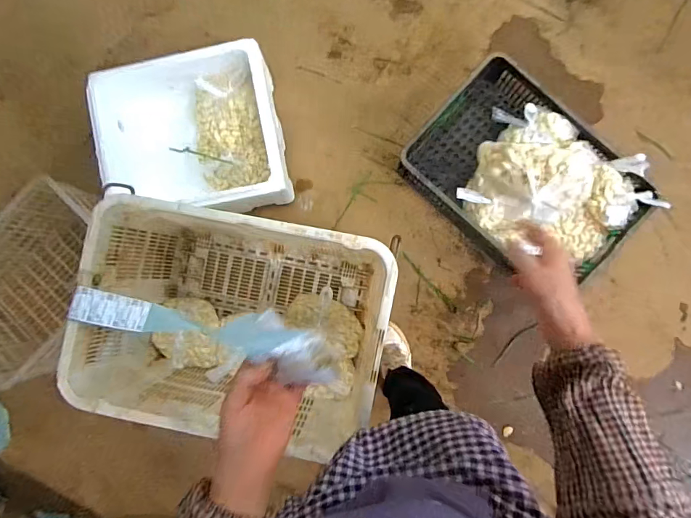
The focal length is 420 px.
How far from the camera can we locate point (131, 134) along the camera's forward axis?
4.513 ft

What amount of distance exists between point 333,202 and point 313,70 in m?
0.440

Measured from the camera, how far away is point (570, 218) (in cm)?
118.4

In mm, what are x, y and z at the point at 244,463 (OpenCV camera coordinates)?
(-90, 181, 369)

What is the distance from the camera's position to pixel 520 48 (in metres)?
1.309

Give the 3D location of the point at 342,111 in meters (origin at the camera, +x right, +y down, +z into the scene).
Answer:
(-0.011, -0.484, 1.364)

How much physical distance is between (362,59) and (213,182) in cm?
62.3

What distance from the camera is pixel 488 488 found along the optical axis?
53.5cm

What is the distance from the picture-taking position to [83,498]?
1193mm

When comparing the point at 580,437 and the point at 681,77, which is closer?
the point at 580,437

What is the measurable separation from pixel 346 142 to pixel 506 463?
1.056 metres

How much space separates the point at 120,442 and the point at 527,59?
1745 millimetres

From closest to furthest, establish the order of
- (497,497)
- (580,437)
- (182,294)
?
(580,437), (497,497), (182,294)

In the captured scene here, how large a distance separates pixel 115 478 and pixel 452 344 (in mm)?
1078

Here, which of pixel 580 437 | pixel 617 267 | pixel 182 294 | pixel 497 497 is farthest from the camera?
pixel 182 294

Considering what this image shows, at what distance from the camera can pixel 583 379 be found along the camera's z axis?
0.373m

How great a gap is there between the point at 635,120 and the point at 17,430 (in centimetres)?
224.3

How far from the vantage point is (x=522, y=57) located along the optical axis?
1.312 m

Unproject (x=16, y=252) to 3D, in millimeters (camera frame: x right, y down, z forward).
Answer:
(-1072, -22, 1355)

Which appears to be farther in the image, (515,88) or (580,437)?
(515,88)

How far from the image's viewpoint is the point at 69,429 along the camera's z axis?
4.479ft

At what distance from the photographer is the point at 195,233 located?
1.371 metres
